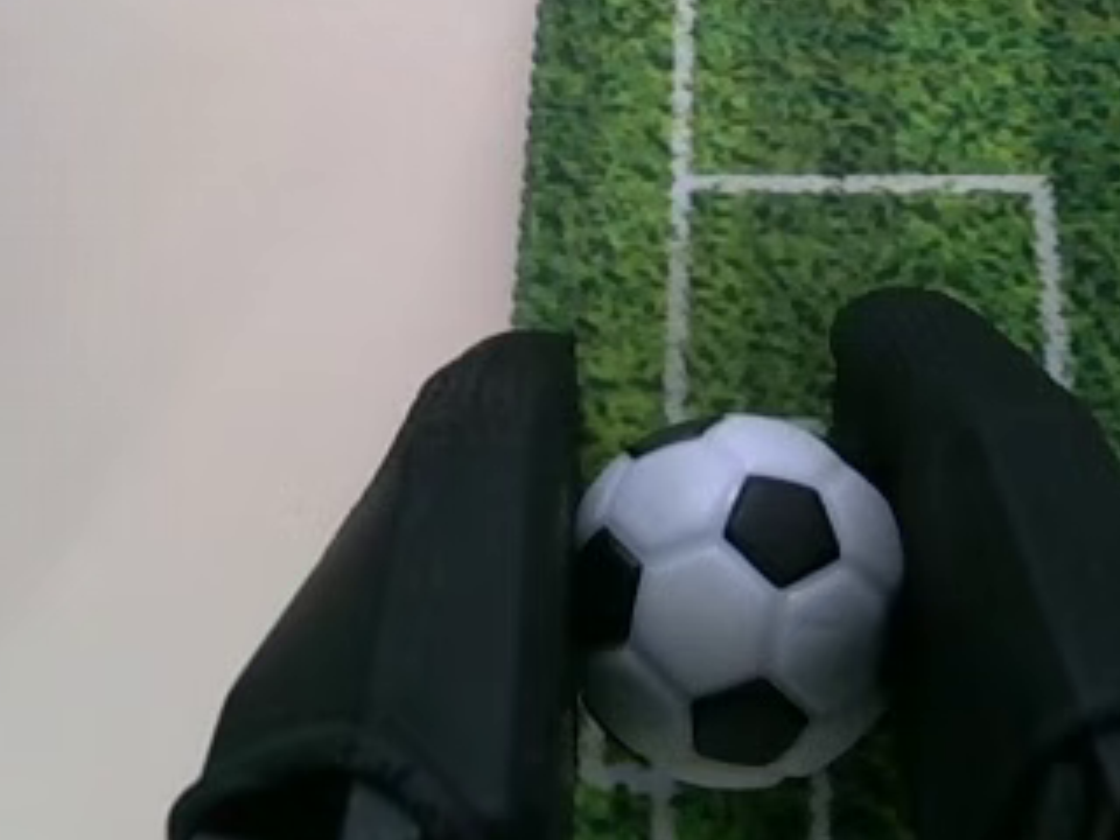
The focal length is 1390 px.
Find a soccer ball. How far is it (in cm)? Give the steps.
Pixel: (740, 600)
Edge pixels: (738, 414), (738, 789)
Apparent size = 789 - 414 = 375 px
True size ~ 2.2 cm
Depth = focal length * true size / apparent size = 1390 * 2.2 / 375 = 8.2 cm
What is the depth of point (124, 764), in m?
0.10
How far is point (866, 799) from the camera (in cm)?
9.3
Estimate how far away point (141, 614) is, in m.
0.11
